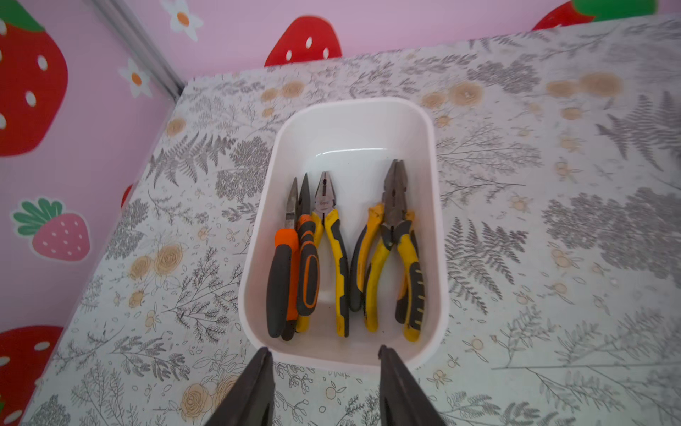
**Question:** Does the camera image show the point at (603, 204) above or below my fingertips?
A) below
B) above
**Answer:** B) above

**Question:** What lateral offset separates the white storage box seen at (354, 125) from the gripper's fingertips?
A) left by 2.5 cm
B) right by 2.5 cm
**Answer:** B) right by 2.5 cm

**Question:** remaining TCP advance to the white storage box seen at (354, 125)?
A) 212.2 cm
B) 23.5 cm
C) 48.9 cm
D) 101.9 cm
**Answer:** B) 23.5 cm

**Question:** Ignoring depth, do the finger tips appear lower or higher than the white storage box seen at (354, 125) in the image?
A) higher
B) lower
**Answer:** B) lower

